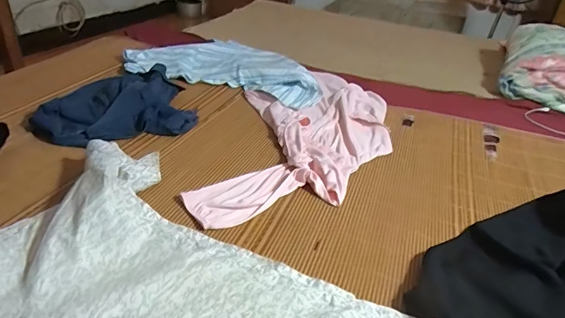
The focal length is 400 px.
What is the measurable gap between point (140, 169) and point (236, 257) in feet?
0.848

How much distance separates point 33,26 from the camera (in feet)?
7.633

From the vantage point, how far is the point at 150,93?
0.968m

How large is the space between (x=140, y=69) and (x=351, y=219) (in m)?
0.779

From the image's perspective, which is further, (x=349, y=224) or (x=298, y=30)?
(x=298, y=30)

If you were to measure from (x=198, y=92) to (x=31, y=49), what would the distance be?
1.877m

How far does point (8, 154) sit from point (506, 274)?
3.048 ft

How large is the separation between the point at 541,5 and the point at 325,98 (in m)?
1.731

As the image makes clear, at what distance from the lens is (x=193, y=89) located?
3.740 feet

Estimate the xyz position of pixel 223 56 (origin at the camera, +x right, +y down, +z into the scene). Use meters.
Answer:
(-0.188, -0.330, 1.270)

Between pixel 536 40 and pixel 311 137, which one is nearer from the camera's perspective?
pixel 311 137

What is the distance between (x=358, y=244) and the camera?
27.56 inches

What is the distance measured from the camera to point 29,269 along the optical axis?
0.526m

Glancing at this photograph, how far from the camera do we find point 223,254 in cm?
61.1

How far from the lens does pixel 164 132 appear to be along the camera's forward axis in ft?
3.002

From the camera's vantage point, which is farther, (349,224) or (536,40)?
(536,40)

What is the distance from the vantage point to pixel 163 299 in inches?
21.06

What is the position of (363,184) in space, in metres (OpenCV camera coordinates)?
(0.173, 0.055, 0.849)

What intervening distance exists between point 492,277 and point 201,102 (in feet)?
2.612

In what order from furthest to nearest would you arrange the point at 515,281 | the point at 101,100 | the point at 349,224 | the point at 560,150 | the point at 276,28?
the point at 276,28 > the point at 560,150 > the point at 101,100 > the point at 349,224 > the point at 515,281

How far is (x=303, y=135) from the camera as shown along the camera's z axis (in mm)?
971

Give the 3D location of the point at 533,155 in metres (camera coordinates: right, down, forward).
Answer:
(0.643, -0.009, 1.015)

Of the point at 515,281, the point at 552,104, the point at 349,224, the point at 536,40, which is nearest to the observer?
the point at 515,281
